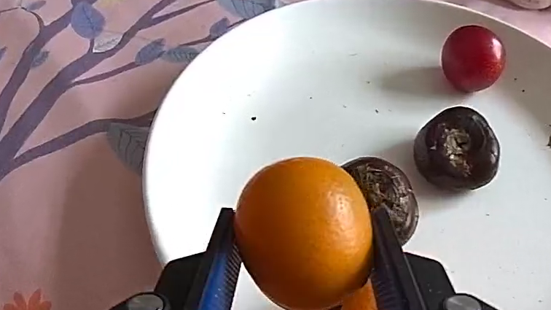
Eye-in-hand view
Operator: Moving the smooth orange at (302,216) toward the red fruit at (472,51): up or down, as seen in the picture?
(A) up
(B) down
Robot: A
Operator: Horizontally in the photo, is the path from the smooth orange at (302,216) to the red fruit at (472,51) to the right or to the left?
(A) left
(B) right
Robot: B
Operator: Is the white plate at (330,77) sitting left or right of the red fruit at (472,51) in the photo?
(A) right
(B) left
Robot: B
Operator: Does the smooth orange at (302,216) measure under 1.5cm across?
(A) Yes
(B) No
Robot: B
Operator: On screen, relative to the smooth orange at (302,216), is the white plate at (330,77) up or down?
(A) down
(B) up
Robot: B
Operator: which direction in depth does the smooth orange at (302,216) travel to get to the red fruit at (472,51): farther from the camera or closer to it?
(A) closer
(B) farther
Robot: B
Operator: Would getting the smooth orange at (302,216) to the white plate at (330,77) involve moving it closer to the camera or farther from the camera?
(A) closer
(B) farther
Robot: B
